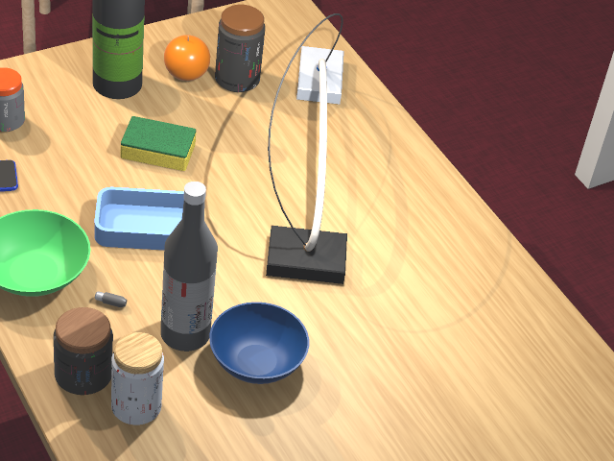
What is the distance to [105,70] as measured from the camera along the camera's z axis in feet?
8.36

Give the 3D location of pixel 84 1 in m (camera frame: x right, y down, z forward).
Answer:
(-0.580, -0.597, 3.820)

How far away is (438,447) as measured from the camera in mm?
2119

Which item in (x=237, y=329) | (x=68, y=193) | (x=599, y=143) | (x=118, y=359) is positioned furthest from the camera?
(x=599, y=143)

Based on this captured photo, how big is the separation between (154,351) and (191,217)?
19.1 centimetres

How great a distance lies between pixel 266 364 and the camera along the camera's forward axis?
2190mm

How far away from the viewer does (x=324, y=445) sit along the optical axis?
2.10 m

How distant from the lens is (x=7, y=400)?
288.6cm

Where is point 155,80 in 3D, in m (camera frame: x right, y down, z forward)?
(-0.272, -0.270, 2.635)

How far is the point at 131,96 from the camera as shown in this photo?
8.519 ft

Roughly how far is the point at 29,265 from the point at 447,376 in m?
0.67

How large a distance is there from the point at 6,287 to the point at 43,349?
108 mm

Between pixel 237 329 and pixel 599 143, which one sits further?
pixel 599 143

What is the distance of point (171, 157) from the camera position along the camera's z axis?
2.45 meters

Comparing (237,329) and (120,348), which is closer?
(120,348)

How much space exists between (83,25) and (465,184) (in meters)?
1.55

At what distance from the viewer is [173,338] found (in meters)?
2.18

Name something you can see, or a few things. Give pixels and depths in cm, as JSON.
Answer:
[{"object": "jar", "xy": [137, 378], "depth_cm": 201.2}, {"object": "bowl", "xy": [259, 342], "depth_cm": 221.8}]
